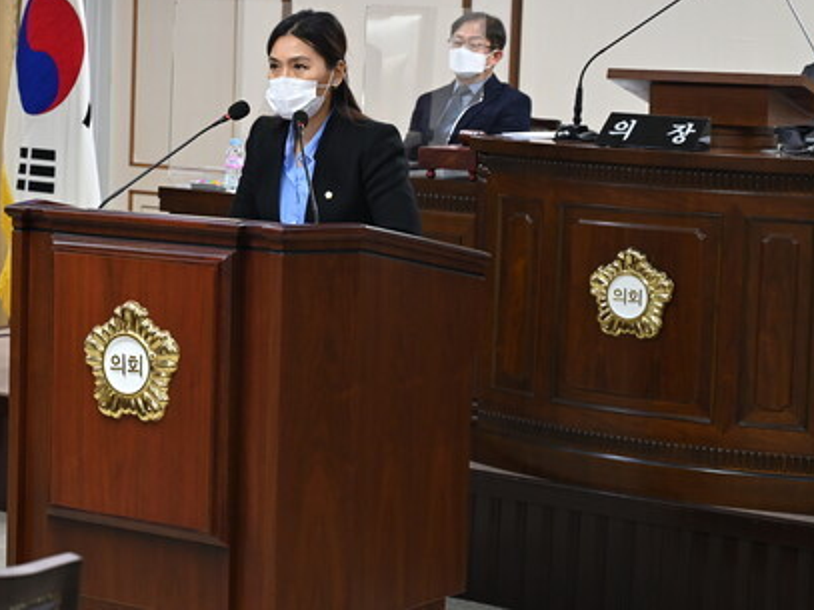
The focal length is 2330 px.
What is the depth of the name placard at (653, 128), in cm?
612.1
